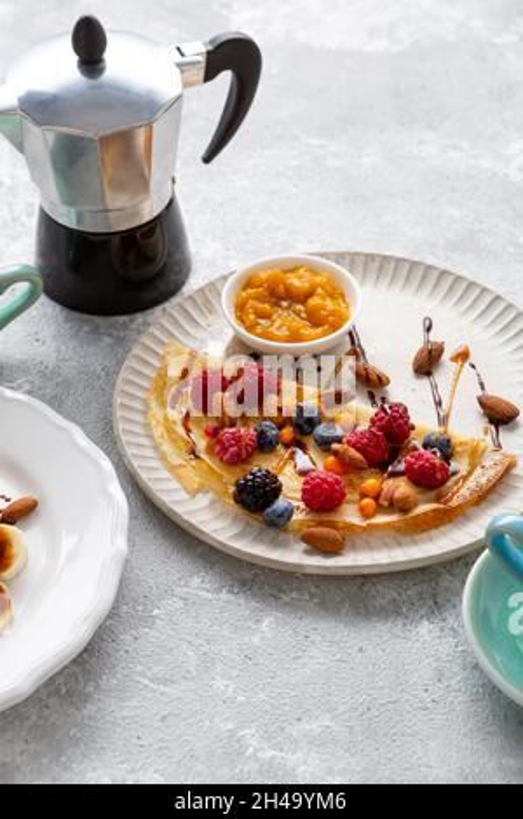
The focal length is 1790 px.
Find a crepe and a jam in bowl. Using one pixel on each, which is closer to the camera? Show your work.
Crepe: at (347, 516), depth ≈ 93.6 cm
Jam in bowl: at (292, 304), depth ≈ 103.9 cm
Depths: 93.6 < 103.9
Answer: crepe
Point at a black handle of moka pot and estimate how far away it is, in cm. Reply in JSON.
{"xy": [241, 82], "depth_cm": 103.5}
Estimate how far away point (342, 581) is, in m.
0.92
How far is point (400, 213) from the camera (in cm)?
114.0
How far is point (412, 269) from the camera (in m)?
1.07
